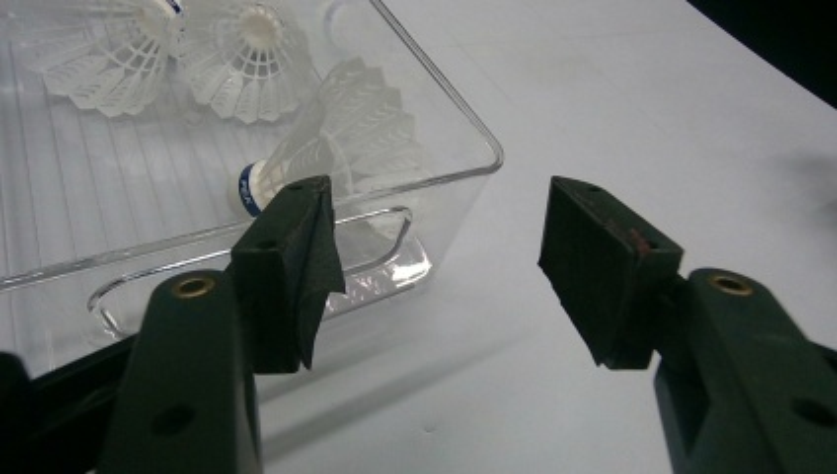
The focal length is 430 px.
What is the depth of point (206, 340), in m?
0.06
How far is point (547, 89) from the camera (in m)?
0.33
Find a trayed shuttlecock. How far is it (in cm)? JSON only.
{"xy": [350, 143], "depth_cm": 16.7}
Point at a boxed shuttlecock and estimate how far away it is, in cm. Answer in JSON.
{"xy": [182, 103], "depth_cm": 22.1}
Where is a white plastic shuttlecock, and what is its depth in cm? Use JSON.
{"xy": [241, 54], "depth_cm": 23.7}
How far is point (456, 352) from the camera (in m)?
0.18
